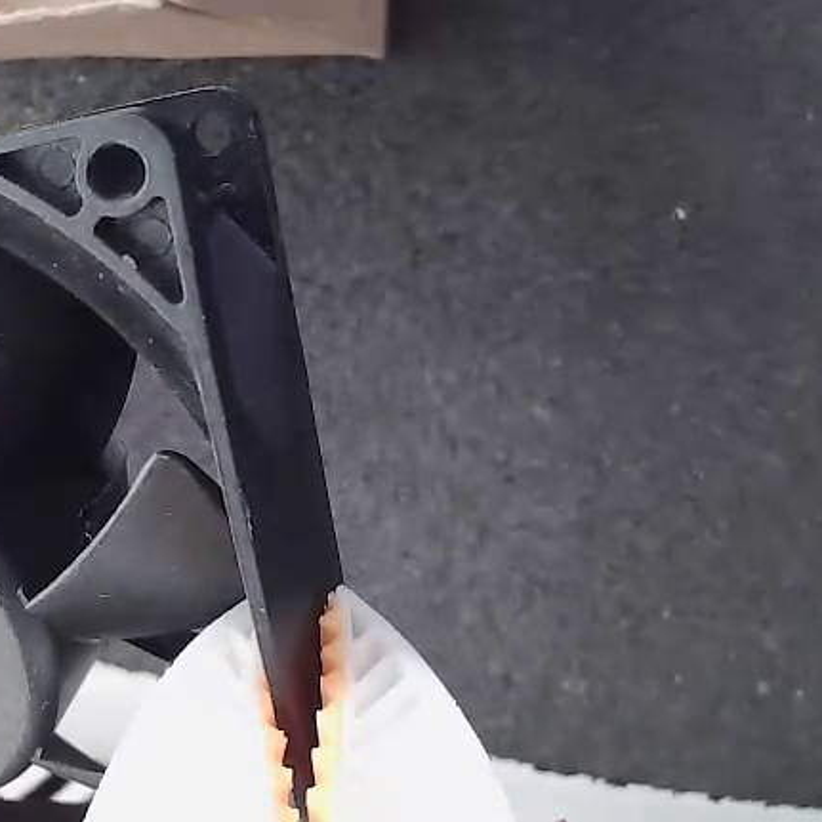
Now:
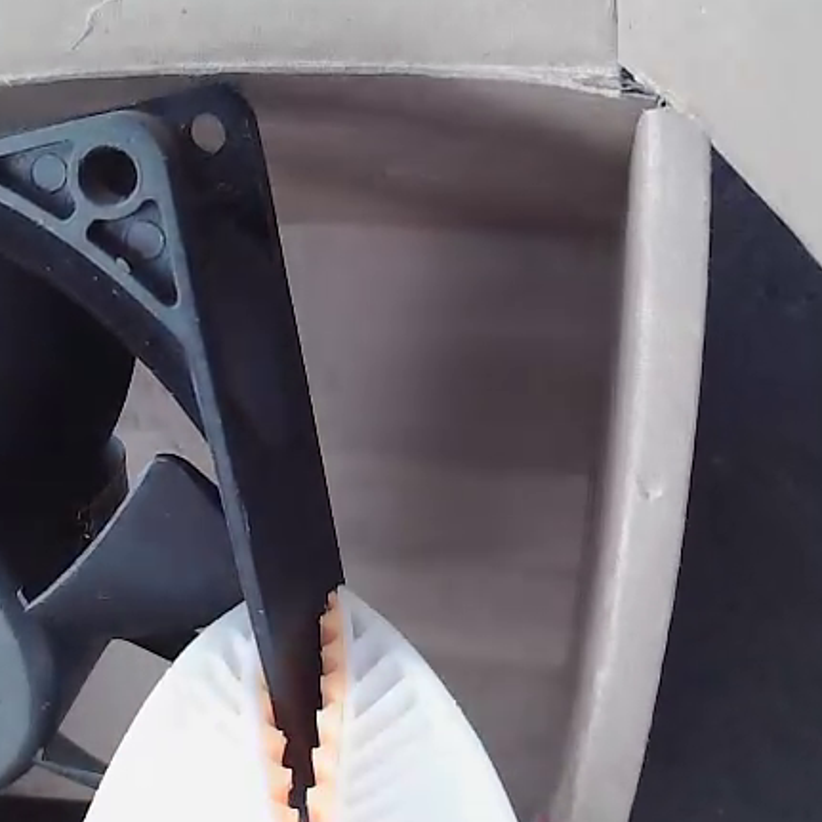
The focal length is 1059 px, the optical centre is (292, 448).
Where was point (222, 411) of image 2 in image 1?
moved
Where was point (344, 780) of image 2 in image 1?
moved
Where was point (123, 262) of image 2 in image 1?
moved
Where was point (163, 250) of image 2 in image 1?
moved
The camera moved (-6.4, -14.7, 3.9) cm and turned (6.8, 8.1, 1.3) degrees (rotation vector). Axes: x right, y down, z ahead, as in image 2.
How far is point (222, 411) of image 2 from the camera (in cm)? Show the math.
Same point in image 1: it moved, so can't triangulate
Estimated depth ≈ 11.1 cm
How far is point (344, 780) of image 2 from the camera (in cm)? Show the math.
Same point in image 1: it moved, so can't triangulate
Estimated depth ≈ 11.1 cm
